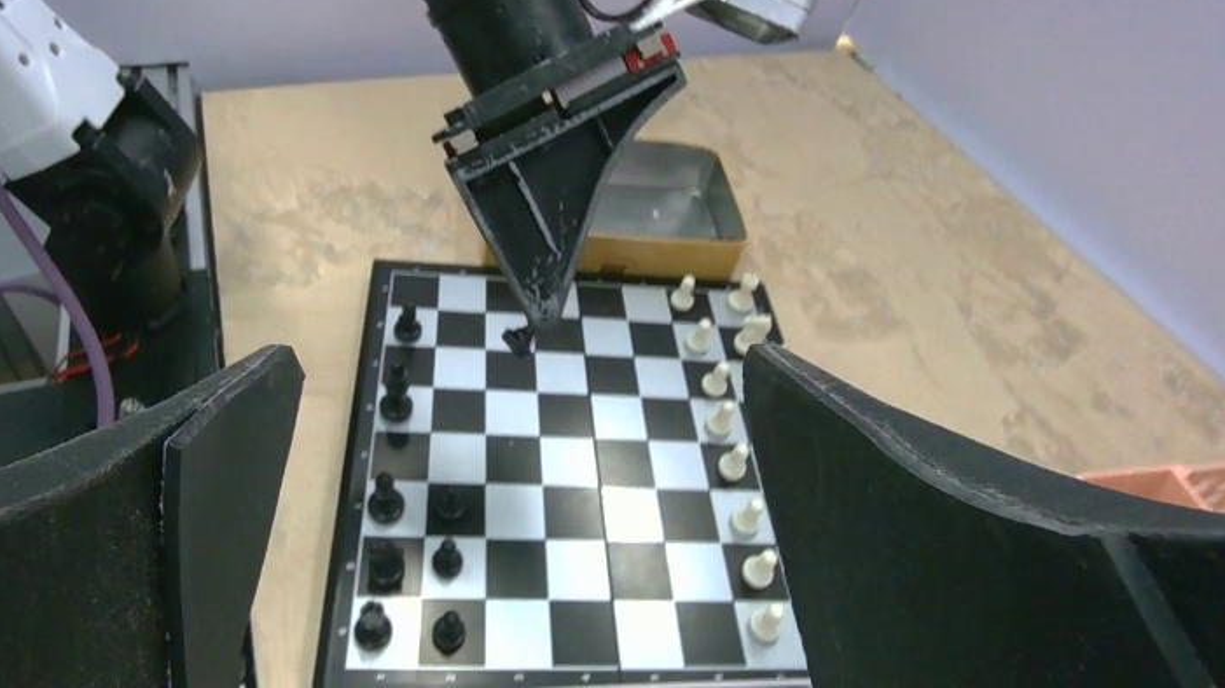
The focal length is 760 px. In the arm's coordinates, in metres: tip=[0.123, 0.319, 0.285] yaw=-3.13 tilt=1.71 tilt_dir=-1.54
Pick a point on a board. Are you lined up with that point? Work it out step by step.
Board: pixel (598, 592)
Where the gripper would land if lowered vertically: below the picture
Error right in the picture ≈ 0.068 m
Error up in the picture ≈ 0.072 m
Picture right, in the arm's axes = (cos(yaw), sin(yaw)) = (cos(-3.13), sin(-3.13)) = (-1.000, -0.012)
Picture up, in the arm's axes = (-sin(yaw), cos(yaw)) = (0.012, -1.000)
Move = error right × picture right + error up × picture up = 0.068 × (-1.000, -0.012) + 0.072 × (0.012, -1.000) = (-0.067, -0.073) m
Target = tip + move = (0.123, 0.319) + (-0.067, -0.073) = (0.056, 0.246) m
Length of the move = √((-0.067)² + (-0.073)²) = 0.099 m
Lined up (within 0.02 m)? 0.099 ≥ 0.02, so no
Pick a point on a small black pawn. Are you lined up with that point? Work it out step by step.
Small black pawn: pixel (373, 627)
Where the gripper would land if lowered vertically: below the picture
Error right in the picture ≈ -0.041 m
Error up in the picture ≈ 0.044 m
Picture right, in the arm's axes = (cos(yaw), sin(yaw)) = (cos(-3.13), sin(-3.13)) = (-1.000, -0.012)
Picture up, in the arm's axes = (-sin(yaw), cos(yaw)) = (0.012, -1.000)
Move = error right × picture right + error up × picture up = -0.041 × (-1.000, -0.012) + 0.044 × (0.012, -1.000) = (0.042, -0.044) m
Target = tip + move = (0.123, 0.319) + (0.042, -0.044) = (0.165, 0.275) m
Length of the move = √(0.042² + (-0.044)²) = 0.061 m
Lined up (within 0.02 m)? 0.061 ≥ 0.02, so no
